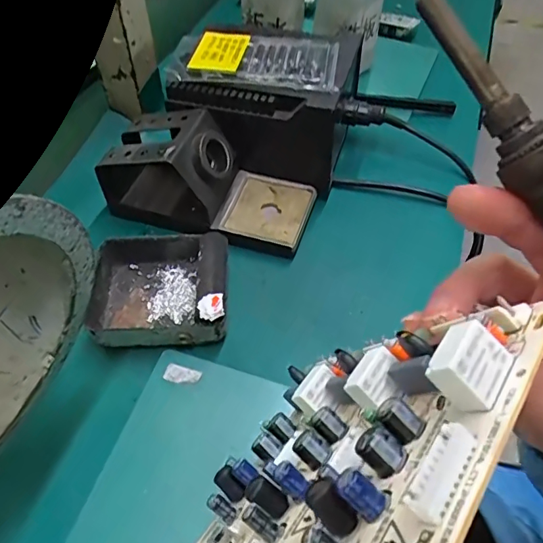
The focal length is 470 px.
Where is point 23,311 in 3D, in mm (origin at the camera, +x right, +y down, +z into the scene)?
(-131, 21, 249)

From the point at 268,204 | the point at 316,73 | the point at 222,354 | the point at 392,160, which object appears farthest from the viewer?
the point at 392,160

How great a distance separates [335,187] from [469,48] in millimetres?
269

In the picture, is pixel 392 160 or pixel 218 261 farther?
pixel 392 160

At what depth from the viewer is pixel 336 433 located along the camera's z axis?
173mm

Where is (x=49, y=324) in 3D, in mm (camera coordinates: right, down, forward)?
(-119, 28, 254)

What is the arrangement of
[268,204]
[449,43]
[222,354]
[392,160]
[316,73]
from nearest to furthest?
[449,43], [222,354], [316,73], [268,204], [392,160]

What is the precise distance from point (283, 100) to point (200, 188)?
9.1cm

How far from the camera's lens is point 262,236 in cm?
36.5

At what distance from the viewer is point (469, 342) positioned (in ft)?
0.410

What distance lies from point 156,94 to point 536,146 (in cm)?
34.7

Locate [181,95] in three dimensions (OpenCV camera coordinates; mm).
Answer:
(-71, -139, 372)

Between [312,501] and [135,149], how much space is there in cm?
29.7

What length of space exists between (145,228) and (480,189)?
0.301 metres

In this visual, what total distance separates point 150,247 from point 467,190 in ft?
0.839

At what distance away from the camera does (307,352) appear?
32.4 centimetres

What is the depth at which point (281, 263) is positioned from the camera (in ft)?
1.221

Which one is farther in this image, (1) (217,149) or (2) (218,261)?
(1) (217,149)

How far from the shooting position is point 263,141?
1.245 ft

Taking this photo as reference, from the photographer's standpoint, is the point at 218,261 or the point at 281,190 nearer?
the point at 218,261

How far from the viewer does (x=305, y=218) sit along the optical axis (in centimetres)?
37.6

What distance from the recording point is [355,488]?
0.120m

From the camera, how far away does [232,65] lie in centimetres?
36.2
